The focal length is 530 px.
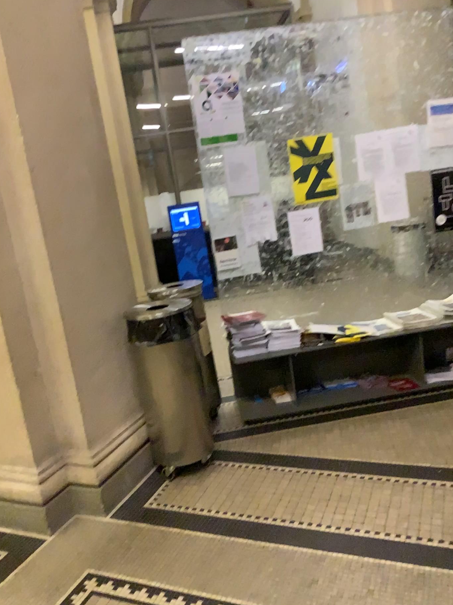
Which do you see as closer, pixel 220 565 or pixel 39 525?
pixel 220 565

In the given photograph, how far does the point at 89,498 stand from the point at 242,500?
29.9 inches

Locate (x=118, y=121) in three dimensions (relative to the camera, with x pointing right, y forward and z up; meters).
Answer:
(-0.61, 2.97, 1.03)

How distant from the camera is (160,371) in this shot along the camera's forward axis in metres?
2.67

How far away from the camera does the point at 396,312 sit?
362 centimetres

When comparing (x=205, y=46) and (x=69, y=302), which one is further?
(x=205, y=46)

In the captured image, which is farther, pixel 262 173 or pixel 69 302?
pixel 262 173

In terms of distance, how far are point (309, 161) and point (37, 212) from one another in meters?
1.82

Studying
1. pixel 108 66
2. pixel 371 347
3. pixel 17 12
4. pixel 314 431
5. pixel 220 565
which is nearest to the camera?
pixel 220 565

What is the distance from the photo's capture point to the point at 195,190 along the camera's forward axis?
11.1 ft

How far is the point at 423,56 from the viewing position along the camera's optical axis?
3.40 metres

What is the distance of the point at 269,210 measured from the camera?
3.48 meters

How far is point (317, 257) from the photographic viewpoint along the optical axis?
11.7 feet

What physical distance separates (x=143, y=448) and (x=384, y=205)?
2202 millimetres

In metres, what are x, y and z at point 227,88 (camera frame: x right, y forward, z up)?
(0.01, 3.28, 1.34)

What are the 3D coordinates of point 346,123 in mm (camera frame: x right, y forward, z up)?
(787, 3422, 1168)

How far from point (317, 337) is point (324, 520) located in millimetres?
1491

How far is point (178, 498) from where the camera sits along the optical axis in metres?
2.58

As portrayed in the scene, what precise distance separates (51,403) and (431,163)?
2.82 m

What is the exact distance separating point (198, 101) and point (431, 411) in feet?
7.72

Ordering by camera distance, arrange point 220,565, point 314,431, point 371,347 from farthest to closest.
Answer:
point 371,347
point 314,431
point 220,565

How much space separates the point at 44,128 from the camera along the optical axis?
2.43 m

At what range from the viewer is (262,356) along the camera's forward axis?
3.44 meters
